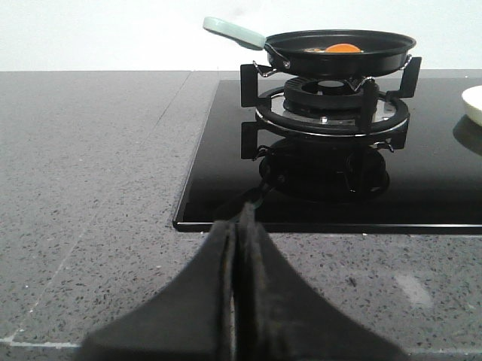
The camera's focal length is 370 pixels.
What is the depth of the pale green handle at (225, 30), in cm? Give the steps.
Actual size ~ 6.2 cm
Endpoints: (203, 22), (264, 45)
Size in the image = sqrt((264 - 203)**2 + (45 - 22)**2) = 65 px
Distance = focal length * actual size / size in the image = 370 * 6.2 / 65 = 35.3 cm
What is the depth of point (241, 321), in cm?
9.4
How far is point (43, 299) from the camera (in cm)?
19.7
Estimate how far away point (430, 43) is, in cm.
67.9
